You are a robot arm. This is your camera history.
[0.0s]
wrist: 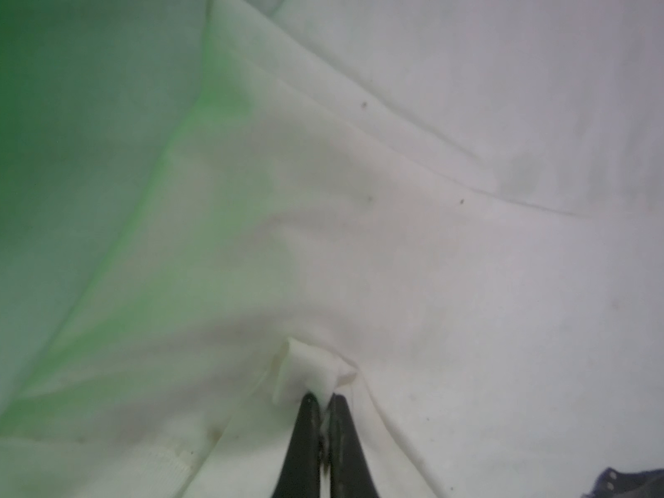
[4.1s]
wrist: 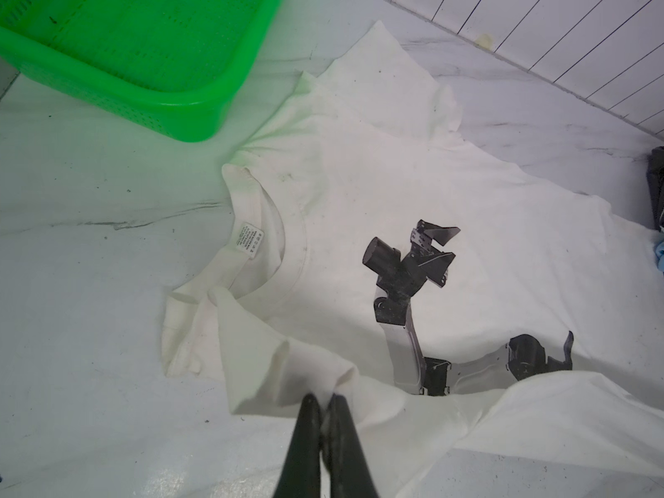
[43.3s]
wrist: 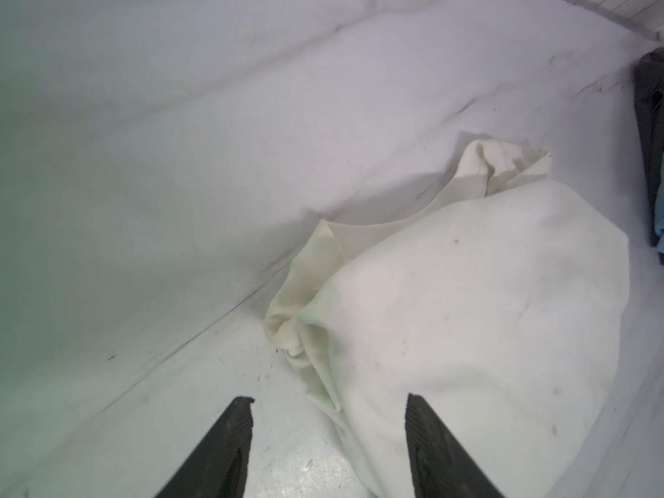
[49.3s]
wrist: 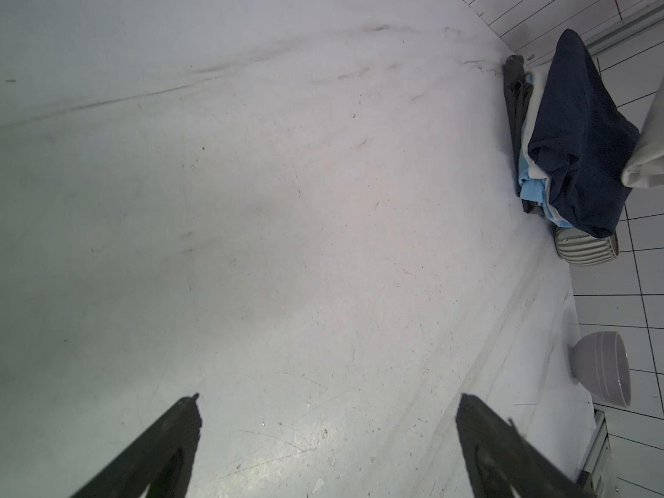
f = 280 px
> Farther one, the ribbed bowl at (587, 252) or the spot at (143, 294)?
The ribbed bowl at (587, 252)
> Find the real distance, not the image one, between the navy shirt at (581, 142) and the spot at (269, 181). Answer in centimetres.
Approx. 42.0 cm
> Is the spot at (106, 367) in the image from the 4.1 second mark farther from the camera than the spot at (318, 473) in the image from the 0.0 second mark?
Yep
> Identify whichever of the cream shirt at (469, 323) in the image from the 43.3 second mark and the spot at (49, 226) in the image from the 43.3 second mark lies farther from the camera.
The cream shirt at (469, 323) in the image from the 43.3 second mark
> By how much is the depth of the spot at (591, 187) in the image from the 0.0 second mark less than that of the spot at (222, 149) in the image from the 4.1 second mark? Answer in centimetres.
17.5 cm
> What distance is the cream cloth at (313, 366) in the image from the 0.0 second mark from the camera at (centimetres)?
Approx. 10.1 cm
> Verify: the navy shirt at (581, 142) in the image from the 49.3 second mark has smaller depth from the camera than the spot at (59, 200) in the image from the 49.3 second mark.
Nope
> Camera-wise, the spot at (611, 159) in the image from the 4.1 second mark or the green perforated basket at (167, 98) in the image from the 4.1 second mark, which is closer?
The green perforated basket at (167, 98) in the image from the 4.1 second mark
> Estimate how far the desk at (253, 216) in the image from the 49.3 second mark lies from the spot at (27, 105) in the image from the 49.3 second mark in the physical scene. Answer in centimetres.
Approx. 10.3 cm
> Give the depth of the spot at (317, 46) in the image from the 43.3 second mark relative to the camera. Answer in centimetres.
Approx. 16.3 cm
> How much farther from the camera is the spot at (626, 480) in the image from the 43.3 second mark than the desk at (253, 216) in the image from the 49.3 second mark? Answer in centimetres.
12.7 cm
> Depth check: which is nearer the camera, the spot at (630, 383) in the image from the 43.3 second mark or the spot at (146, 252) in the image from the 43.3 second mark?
The spot at (146, 252) in the image from the 43.3 second mark
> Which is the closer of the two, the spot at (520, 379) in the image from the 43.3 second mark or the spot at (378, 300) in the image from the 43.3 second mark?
The spot at (378, 300) in the image from the 43.3 second mark
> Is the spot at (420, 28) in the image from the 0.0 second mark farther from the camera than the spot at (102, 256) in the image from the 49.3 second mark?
Nope
